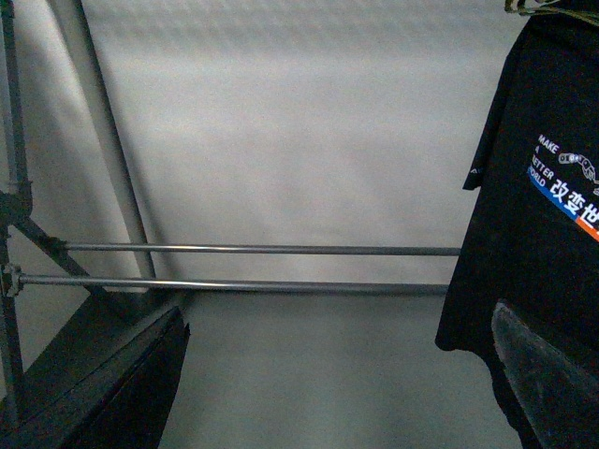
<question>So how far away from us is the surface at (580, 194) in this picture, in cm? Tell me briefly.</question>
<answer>Around 54.8 cm.</answer>
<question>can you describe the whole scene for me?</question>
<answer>two horizontal metal bars run across the view in front of a pale, plain backdrop. a black garment with printed lettering hangs on the right, and a dark upright pole stands on the left. dark gripper fingers poke in from the lower left and lower right.</answer>
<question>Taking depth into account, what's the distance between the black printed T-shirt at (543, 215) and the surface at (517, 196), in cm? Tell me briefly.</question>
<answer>6.6 cm</answer>
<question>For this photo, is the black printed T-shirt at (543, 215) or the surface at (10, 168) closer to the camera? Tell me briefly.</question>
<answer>Pretty sure it's the black printed T-shirt at (543, 215).</answer>
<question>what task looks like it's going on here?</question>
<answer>probably handling or hanging clothes</answer>
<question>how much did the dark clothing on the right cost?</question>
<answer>can't tell from the photo</answer>
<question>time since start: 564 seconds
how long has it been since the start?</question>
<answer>it's been 564 seconds since the start.</answer>
